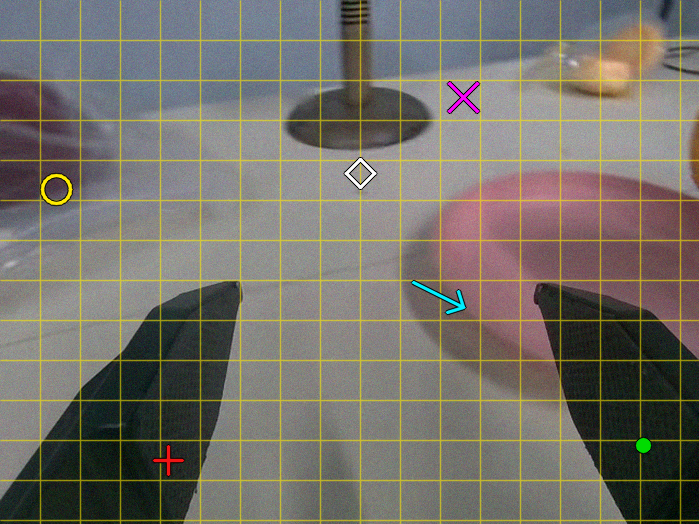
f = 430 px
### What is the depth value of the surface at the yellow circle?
That's 30 cm.

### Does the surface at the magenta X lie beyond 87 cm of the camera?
no

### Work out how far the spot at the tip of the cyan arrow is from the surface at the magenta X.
About 37 cm apart.

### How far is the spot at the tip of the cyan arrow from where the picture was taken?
That's 24 cm.

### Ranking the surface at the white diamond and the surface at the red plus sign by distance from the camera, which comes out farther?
Looks like the surface at the white diamond.

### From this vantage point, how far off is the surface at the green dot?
That's 7 cm.

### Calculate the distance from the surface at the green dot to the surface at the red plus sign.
It comes to 7 cm.

